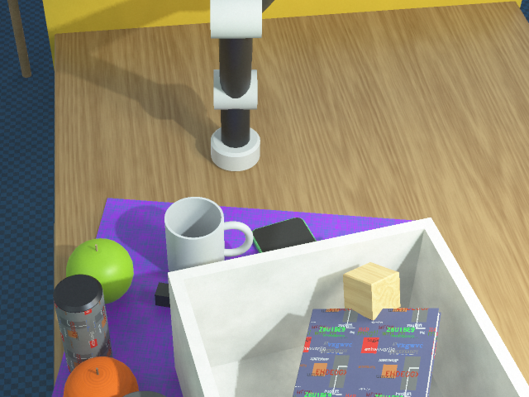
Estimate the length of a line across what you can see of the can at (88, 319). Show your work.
True size ≈ 5.0 cm
Edges: (60, 326), (106, 316)
Size in the image = √((106 - 60)² + (326 - 316)²) = 47 px
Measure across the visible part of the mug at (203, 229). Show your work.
True size ≈ 9.1 cm
Edges: (166, 237), (238, 222)
Size in the image = √((238 - 166)² + (237 - 222)²) = 74 px
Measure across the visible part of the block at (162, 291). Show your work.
True size ≈ 2.9 cm
Edges: (162, 283), (162, 306)
Size in the image = 306 - 283 = 23 px
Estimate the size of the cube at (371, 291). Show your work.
True size ≈ 5.9 cm
Edges: (344, 291), (399, 291)
Size in the image = 399 - 344 = 55 px
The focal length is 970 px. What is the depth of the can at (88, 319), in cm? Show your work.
Distance from the camera = focal length · true size / size in the image = 970 · 5.0 / 47 = 103.2 cm
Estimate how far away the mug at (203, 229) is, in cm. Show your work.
Distance from the camera = focal length · true size / size in the image = 970 · 9.1 / 74 = 119.3 cm
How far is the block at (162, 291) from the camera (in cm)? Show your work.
Distance from the camera = focal length · true size / size in the image = 970 · 2.9 / 23 = 122.3 cm
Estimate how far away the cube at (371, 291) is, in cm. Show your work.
Distance from the camera = focal length · true size / size in the image = 970 · 5.9 / 55 = 104.1 cm
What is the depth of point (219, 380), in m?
1.12
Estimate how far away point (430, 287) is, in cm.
108.4
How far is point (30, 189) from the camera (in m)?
2.60
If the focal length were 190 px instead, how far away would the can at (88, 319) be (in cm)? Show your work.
Distance from the camera = focal length · true size / size in the image = 190 · 5.0 / 47 = 20.2 cm
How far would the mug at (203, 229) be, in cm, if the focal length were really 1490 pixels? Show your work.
Distance from the camera = focal length · true size / size in the image = 1490 · 9.1 / 74 = 183.2 cm
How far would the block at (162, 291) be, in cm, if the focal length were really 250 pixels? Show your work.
Distance from the camera = focal length · true size / size in the image = 250 · 2.9 / 23 = 31.5 cm
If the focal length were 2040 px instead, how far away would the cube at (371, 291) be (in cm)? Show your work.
Distance from the camera = focal length · true size / size in the image = 2040 · 5.9 / 55 = 218.8 cm
